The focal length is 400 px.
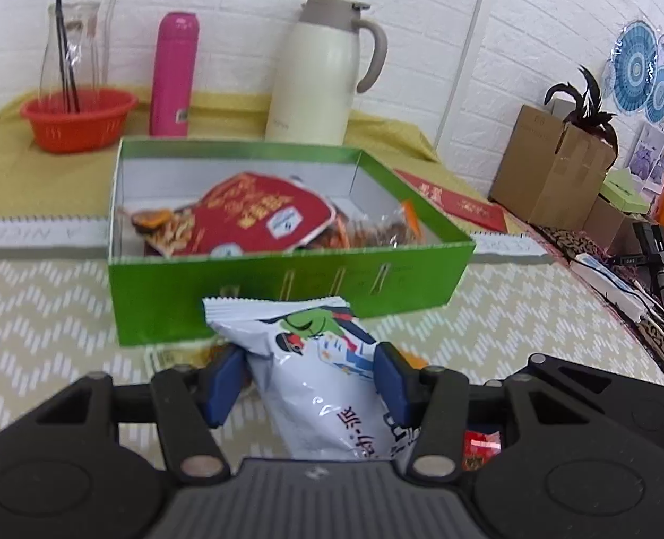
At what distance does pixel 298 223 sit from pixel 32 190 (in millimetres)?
318

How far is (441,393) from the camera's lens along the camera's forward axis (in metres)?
0.096

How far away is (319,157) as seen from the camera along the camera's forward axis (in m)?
0.442

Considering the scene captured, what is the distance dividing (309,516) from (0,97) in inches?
30.72

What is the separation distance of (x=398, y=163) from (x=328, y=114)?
176mm

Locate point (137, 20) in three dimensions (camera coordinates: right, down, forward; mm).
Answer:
(-312, -400, 488)

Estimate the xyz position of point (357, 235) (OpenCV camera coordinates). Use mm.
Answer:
(20, -27, 311)

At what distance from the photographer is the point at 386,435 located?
5.36 inches

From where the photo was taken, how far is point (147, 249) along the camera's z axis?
28.7 cm

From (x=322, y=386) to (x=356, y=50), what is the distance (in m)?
0.554

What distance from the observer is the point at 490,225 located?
53.8 cm

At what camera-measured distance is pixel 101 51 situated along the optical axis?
49.5 centimetres

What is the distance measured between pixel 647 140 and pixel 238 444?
1573mm

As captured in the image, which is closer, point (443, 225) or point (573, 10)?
point (443, 225)

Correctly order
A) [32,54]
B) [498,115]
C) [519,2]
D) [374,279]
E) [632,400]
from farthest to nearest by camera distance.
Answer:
[498,115] → [519,2] → [32,54] → [374,279] → [632,400]

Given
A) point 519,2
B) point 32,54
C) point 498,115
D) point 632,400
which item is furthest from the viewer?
point 498,115

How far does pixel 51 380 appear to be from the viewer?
19.0 centimetres

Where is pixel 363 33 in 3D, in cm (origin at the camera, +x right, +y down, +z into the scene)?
(6.0, -42.6, 62.3)

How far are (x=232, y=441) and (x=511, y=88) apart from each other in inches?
35.44

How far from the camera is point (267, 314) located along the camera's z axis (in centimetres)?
15.8

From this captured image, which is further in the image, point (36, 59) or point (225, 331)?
point (36, 59)

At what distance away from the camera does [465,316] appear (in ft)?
1.145
